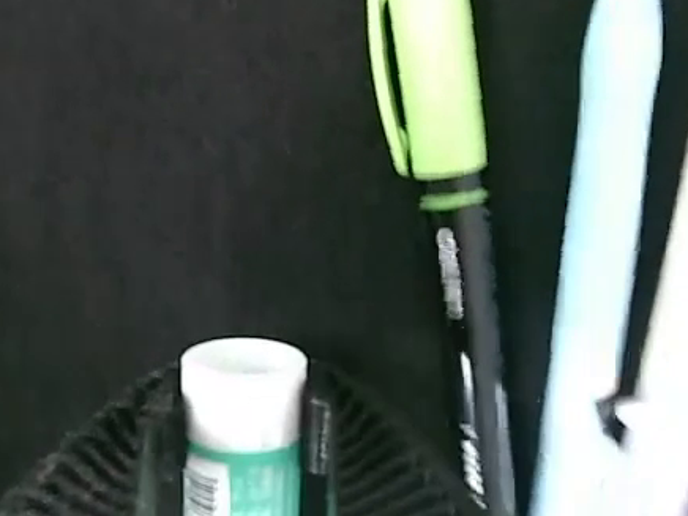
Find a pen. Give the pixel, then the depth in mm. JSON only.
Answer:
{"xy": [430, 65], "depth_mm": 117}

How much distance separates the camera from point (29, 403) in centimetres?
14.6

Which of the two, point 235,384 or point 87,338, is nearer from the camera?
point 235,384

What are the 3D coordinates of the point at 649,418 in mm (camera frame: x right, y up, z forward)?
(55, -29, 135)

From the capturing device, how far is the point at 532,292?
13.5 centimetres

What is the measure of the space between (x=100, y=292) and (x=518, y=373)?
8.3 cm

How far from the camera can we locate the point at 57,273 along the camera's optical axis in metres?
0.137

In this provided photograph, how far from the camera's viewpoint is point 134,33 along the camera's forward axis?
124 mm

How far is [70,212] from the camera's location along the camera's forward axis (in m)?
0.134

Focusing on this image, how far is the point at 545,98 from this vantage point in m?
0.126

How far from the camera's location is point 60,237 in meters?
0.135

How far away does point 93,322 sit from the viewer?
140 mm

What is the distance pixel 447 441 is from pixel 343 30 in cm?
8.1

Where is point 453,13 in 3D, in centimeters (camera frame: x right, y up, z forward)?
(1.7, 3.8, 11.6)

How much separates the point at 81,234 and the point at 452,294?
7.1cm

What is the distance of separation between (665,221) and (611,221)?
0.012 meters
